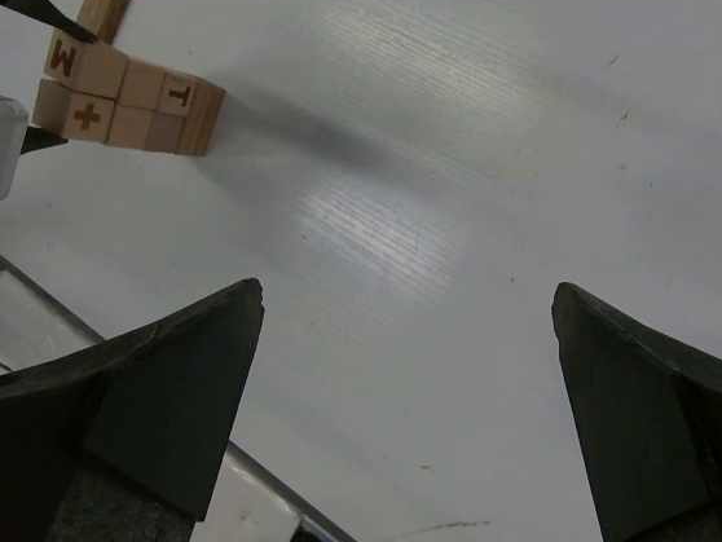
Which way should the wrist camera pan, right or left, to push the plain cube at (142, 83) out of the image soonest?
right
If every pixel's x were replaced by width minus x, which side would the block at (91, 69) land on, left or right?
right
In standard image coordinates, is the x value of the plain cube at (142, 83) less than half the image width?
yes
